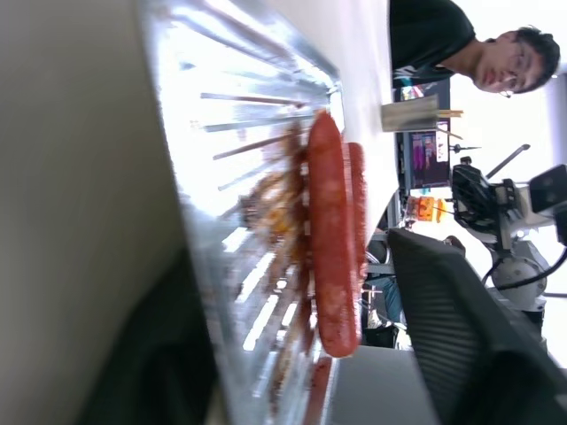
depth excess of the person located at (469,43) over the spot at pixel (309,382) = 860 mm
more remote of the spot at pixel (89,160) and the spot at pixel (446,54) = The spot at pixel (446,54)
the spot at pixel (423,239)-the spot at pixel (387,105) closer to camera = The spot at pixel (423,239)
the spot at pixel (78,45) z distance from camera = 66 mm
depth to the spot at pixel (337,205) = 131 mm
